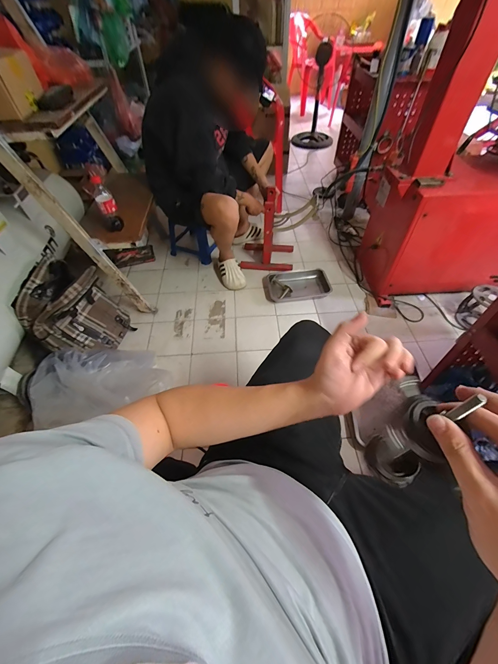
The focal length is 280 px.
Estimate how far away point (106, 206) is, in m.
1.020
